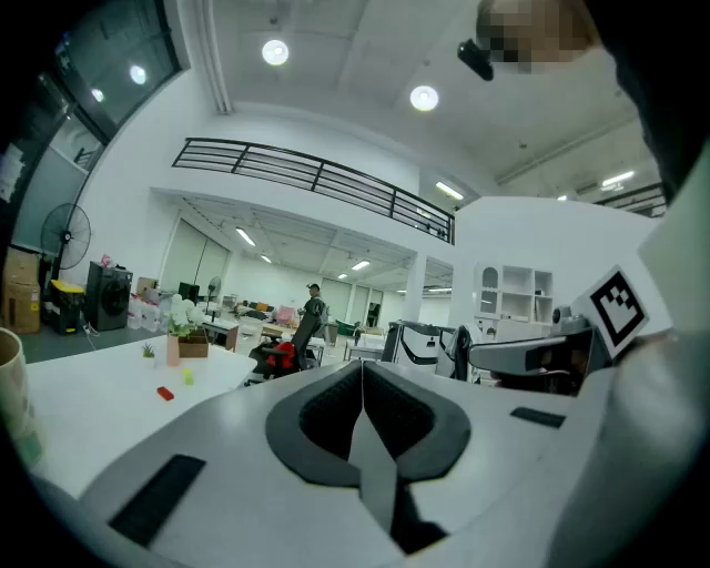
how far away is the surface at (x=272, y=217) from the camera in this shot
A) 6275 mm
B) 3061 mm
B
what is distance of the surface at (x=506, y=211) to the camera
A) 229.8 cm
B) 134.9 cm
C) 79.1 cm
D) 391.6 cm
A
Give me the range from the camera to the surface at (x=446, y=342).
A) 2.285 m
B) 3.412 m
A
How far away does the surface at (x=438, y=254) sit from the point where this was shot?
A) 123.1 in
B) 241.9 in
A
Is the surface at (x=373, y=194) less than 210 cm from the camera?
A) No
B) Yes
A
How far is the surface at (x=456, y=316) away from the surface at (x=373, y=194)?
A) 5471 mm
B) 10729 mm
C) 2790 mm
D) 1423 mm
C
